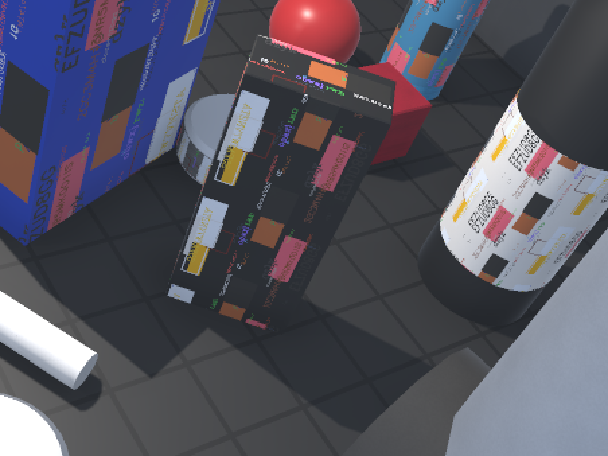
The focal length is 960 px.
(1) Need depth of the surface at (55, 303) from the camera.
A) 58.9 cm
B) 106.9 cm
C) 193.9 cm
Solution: A
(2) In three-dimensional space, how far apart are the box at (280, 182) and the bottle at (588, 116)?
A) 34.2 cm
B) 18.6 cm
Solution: B
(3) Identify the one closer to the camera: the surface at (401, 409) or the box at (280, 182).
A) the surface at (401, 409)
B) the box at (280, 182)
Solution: A
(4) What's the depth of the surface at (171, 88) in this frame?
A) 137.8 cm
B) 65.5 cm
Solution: B
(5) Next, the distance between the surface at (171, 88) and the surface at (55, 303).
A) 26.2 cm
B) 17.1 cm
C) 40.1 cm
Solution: B
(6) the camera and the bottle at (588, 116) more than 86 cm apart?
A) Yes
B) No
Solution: B
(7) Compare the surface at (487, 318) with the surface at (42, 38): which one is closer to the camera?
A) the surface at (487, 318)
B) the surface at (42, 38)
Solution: B
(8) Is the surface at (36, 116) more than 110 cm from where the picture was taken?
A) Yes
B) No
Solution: B
